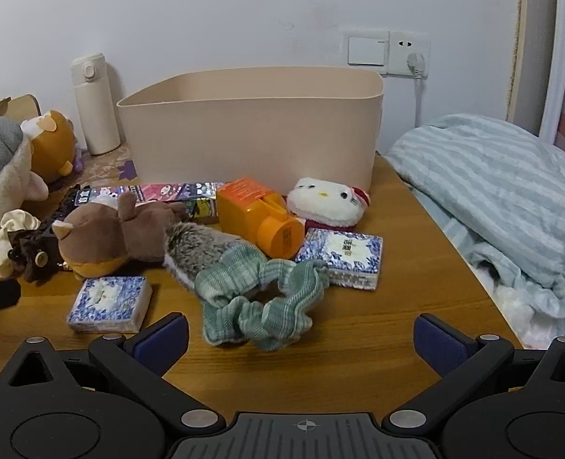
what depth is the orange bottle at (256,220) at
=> Around 278 millimetres
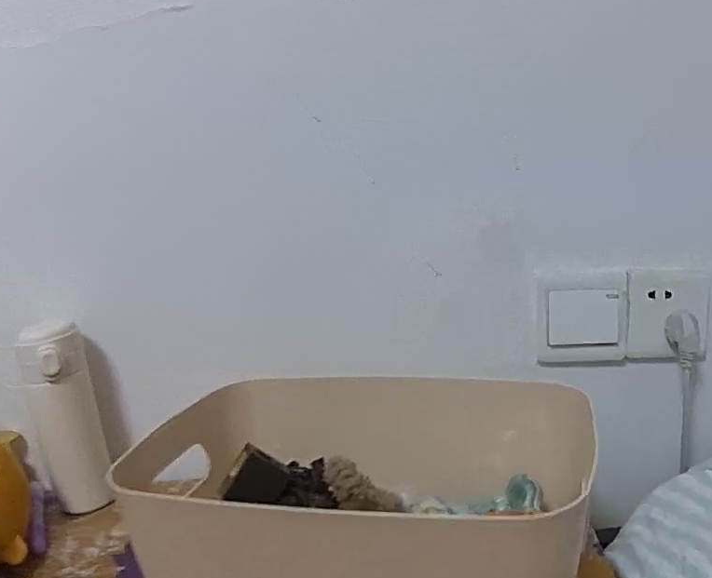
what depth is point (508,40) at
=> Around 576 millimetres
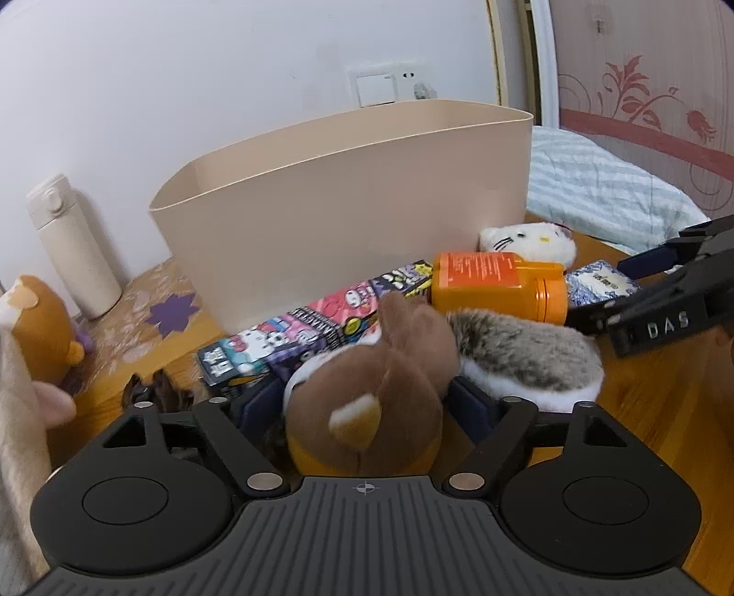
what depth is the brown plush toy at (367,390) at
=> Around 103 millimetres
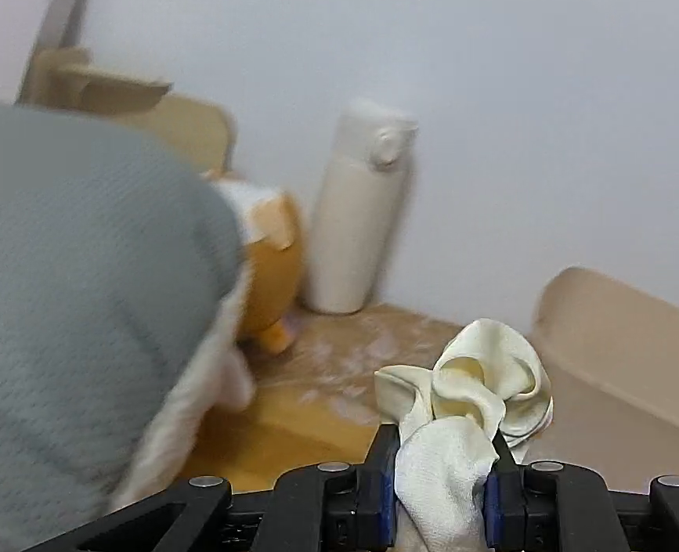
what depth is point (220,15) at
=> Around 488 millimetres
